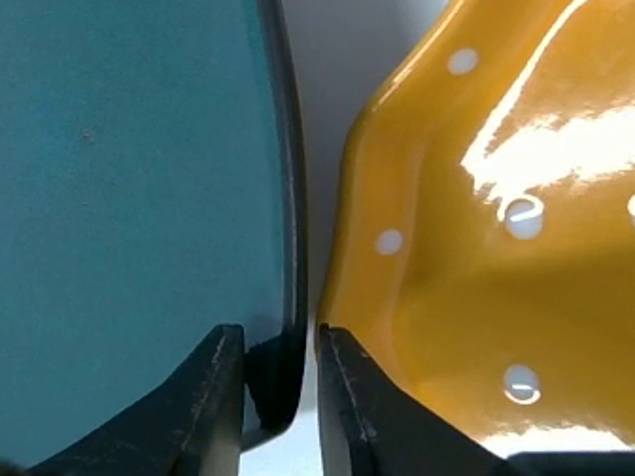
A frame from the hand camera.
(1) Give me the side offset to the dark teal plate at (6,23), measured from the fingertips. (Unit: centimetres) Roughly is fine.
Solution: Maybe 8 centimetres left.
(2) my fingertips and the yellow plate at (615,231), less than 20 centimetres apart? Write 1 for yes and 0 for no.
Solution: 1
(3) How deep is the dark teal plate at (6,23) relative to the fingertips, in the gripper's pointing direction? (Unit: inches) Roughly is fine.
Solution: Looks like 4 inches.
